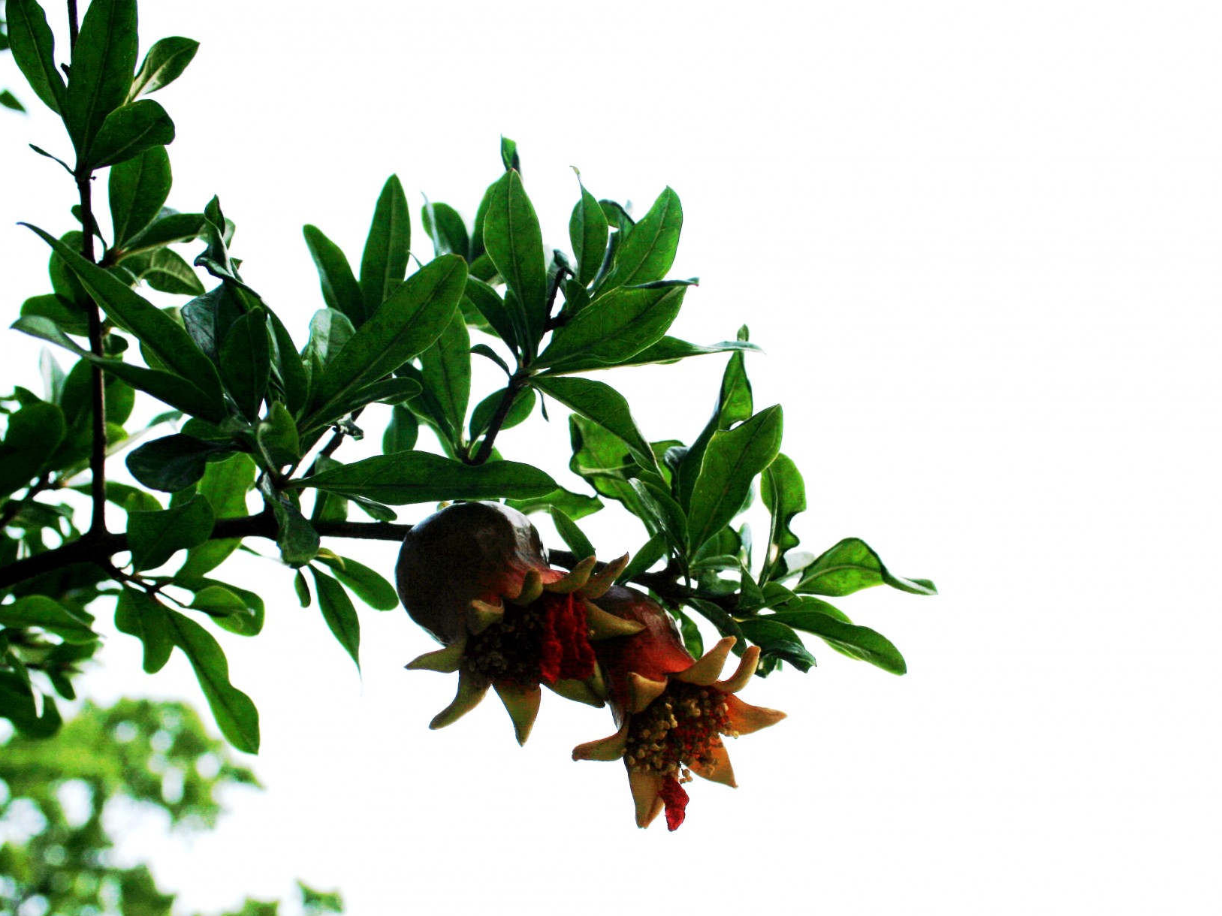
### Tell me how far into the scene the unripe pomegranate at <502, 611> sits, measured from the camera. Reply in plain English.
26.4 cm.

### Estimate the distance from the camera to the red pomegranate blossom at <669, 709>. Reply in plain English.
Depth: 27.4 cm.

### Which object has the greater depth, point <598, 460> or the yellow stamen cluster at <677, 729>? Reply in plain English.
The farther one is point <598, 460>.

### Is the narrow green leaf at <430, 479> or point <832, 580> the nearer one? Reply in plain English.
Going with the narrow green leaf at <430, 479>.

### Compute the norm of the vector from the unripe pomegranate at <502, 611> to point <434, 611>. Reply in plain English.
Looks like 1.9 cm.

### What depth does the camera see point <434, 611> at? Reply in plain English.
Depth: 27.7 cm.

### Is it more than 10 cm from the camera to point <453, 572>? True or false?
True.

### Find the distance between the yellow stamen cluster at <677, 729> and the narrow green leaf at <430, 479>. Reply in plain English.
Approximately 7.0 cm.

